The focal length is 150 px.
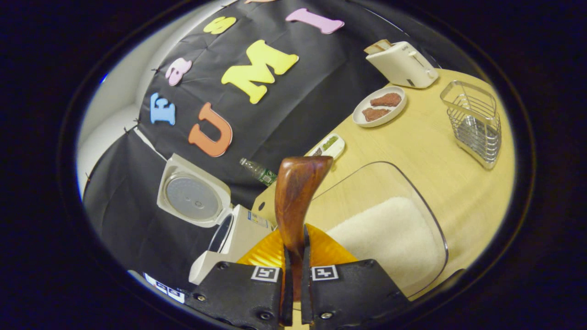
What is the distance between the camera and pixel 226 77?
1.872 feet

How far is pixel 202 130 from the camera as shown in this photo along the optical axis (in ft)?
2.390

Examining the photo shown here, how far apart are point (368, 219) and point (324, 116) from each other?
565 mm

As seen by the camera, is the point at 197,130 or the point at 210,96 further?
the point at 197,130

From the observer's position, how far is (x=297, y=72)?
1.767 feet

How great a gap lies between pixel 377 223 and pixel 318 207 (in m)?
0.181

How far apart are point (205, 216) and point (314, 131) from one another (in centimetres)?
61.3

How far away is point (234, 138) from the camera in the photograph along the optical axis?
2.451 ft

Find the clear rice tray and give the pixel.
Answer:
[390, 228]

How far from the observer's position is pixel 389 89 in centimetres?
34.7

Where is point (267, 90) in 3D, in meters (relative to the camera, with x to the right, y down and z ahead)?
(-0.125, -0.425, 0.608)

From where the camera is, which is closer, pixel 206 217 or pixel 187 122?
pixel 206 217

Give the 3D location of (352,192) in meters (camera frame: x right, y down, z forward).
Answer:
(0.132, 0.062, 0.300)

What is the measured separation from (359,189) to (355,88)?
549 millimetres

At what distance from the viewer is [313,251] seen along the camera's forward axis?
85 millimetres

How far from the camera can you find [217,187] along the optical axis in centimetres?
34.6

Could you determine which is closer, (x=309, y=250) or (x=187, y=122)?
(x=309, y=250)

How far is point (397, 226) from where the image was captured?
0.156 metres
